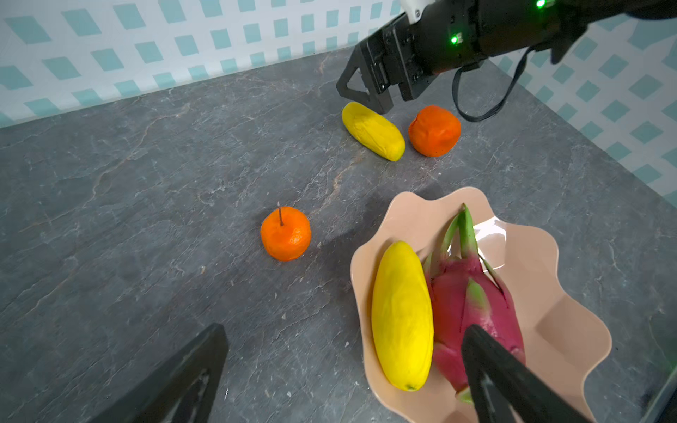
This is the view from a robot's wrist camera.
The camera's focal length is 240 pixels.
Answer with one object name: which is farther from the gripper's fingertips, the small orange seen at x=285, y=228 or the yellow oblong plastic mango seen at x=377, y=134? the yellow oblong plastic mango
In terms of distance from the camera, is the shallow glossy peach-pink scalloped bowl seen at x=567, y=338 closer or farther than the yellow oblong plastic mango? closer
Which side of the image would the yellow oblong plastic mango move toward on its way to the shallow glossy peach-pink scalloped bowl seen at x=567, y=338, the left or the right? right
